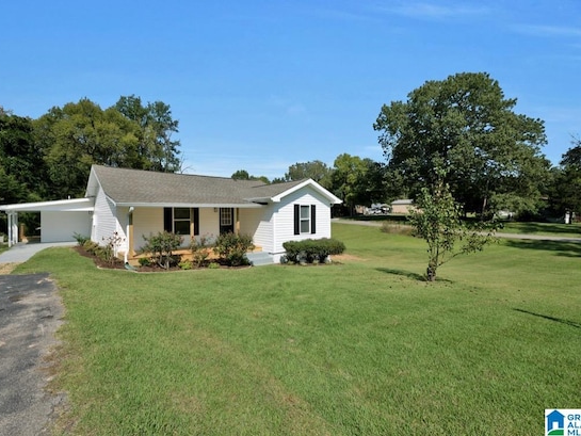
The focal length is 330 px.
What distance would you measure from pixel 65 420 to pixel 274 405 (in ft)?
6.31

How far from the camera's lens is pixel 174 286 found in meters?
8.73

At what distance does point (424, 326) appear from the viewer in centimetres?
543

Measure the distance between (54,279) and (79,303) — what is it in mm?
3284

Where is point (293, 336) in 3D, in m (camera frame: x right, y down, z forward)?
(0.04, 1.83, 5.04)

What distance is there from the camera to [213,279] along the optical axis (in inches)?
381

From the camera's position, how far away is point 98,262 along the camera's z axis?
12930 mm

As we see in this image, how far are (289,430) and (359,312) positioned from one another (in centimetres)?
357

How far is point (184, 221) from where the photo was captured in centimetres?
1573

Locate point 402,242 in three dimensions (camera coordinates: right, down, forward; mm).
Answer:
(8856, 1968, 26439)

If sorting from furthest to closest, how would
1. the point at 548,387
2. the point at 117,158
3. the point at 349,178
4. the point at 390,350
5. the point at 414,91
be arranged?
1. the point at 349,178
2. the point at 414,91
3. the point at 117,158
4. the point at 390,350
5. the point at 548,387

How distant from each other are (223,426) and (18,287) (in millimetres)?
8207

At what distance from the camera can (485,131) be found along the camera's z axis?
119ft

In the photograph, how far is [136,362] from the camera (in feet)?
13.2

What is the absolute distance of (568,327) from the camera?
539cm

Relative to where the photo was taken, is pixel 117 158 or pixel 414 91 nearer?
pixel 117 158

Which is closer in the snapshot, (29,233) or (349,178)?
(29,233)

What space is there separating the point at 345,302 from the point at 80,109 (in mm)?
37186

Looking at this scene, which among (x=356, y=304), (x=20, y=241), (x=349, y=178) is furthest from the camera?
(x=349, y=178)

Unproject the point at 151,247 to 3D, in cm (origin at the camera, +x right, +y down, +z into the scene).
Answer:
(-526, 114, 1205)

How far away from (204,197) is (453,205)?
423 inches

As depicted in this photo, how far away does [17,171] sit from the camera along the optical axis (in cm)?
2709

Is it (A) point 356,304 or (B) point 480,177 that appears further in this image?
(B) point 480,177
